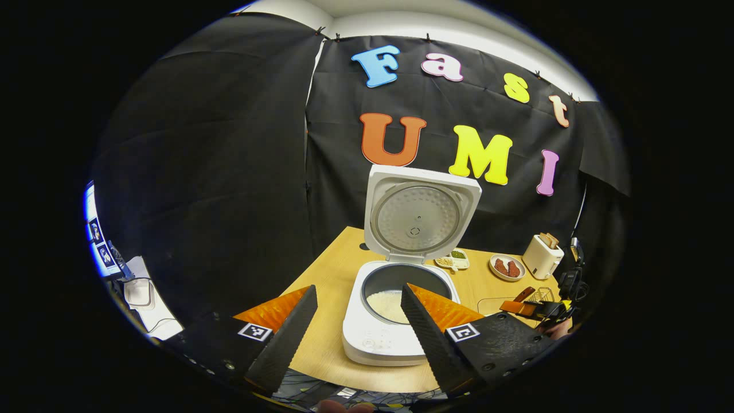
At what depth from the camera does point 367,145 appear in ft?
2.793

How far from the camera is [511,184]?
2.371 feet

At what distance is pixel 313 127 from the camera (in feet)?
2.729

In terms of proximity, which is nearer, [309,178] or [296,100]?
[296,100]

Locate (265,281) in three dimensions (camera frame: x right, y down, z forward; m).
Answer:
(-0.544, 0.442, 0.811)

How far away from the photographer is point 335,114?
805 mm

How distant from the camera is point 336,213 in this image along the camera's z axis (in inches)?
39.44

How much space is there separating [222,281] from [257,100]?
3.000 feet

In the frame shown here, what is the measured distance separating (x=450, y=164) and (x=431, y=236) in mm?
583

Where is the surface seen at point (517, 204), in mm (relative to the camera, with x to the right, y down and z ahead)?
(809, -33, 734)

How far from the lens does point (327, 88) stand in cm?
74.6

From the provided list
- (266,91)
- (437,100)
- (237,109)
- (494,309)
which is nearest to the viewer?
(494,309)

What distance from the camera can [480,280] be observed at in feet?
1.768

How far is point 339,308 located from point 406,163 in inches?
29.65

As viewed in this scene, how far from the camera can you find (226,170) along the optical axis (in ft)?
1.759

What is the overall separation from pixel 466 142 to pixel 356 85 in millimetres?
650

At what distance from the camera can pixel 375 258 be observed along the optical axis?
65.9cm

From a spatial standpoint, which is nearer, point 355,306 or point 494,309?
point 355,306

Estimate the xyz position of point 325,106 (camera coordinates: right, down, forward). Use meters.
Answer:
(-0.211, -0.601, 0.789)

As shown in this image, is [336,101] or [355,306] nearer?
[355,306]

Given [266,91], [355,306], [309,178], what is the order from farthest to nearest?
[309,178]
[266,91]
[355,306]

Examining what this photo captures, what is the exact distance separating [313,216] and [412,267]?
2.473 feet

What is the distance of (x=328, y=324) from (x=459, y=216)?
1.367ft
